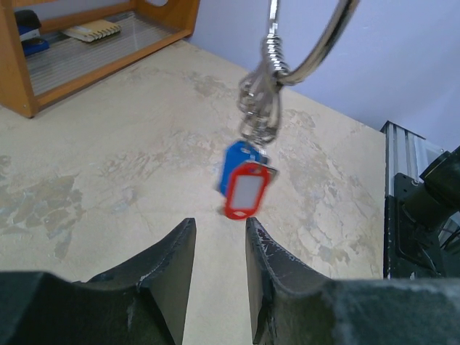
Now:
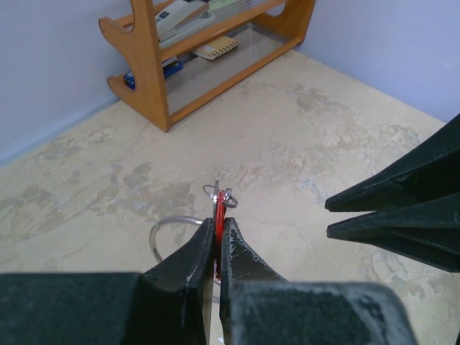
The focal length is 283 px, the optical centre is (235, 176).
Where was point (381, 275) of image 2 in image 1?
[309, 247]
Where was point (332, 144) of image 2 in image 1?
[238, 127]
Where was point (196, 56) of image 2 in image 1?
[68, 37]
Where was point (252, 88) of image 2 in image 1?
[142, 73]
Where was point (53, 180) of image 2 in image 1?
out of view
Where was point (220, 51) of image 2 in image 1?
[100, 34]
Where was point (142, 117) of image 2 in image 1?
out of view
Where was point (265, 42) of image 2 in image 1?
[152, 31]
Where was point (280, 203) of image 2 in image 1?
[193, 189]
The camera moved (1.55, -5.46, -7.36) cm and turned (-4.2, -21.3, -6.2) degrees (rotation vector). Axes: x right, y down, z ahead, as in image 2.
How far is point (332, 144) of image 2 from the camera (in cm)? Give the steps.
Match in image 1: (238, 127)
Lens distortion: small
Without the rotation = (238, 127) rotated by (4.2, 21.3, 6.2) degrees = (357, 107)
Shift in y = 107 - 144 = -37 px
Pixels from centre = 107 - 176 = -69 px
Depth = (focal length × move down - pixels from centre × move ahead) / shift = (283 × (-5.46) - (-69) × (-7.36)) / (-37) = (-1545.18 - 507.84) / (-37) = -2053.02 / (-37) = 55.5 cm
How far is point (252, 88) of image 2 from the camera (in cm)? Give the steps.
Match in image 1: (142, 73)
Lens distortion: small
Without the rotation = (142, 73) rotated by (4.2, 21.3, 6.2) degrees = (262, 50)
Shift in y = 50 - 88 = -38 px
Pixels from centre = 50 - 176 = -126 px
Depth = (focal length × move down - pixels from centre × move ahead) / shift = (283 × (-5.46) - (-126) × (-7.36)) / (-38) = (-1545.18 - 927.36) / (-38) = -2472.54 / (-38) = 65.1 cm
